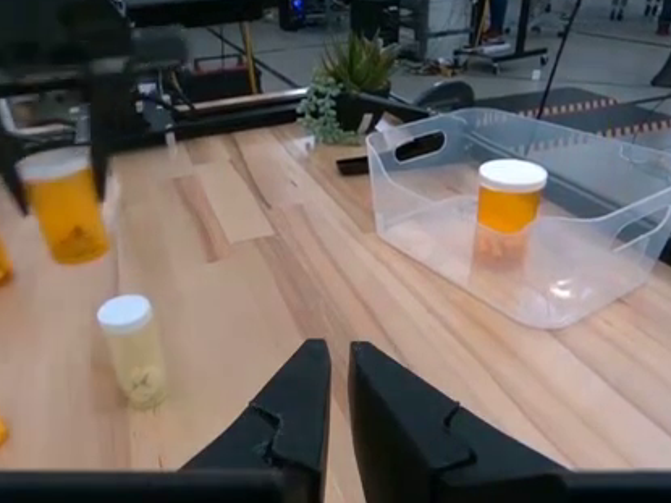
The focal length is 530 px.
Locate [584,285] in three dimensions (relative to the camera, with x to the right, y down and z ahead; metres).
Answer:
(0.158, 0.022, 0.345)

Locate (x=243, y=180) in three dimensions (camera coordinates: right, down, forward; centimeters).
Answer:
(-10.4, -7.9, 58.0)

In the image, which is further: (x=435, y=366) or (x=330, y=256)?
(x=330, y=256)

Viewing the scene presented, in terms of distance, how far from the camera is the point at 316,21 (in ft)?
15.418

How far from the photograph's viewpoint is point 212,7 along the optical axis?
1.116m

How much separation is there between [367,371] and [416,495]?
0.025 metres

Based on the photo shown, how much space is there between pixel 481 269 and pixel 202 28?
3.234 ft

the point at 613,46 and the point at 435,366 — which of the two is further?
the point at 613,46

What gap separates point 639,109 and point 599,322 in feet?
12.787

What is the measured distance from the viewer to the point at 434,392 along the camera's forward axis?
8.0 centimetres

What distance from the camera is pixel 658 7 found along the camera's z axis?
192.64 inches

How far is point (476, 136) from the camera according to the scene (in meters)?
0.533

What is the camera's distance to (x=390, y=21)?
4693 millimetres

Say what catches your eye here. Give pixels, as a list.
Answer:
- clear bin (540, 219)

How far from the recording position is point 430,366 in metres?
0.318

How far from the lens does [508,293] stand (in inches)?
13.92

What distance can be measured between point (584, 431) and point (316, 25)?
492.3 cm

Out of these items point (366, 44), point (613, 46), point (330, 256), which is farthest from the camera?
point (613, 46)
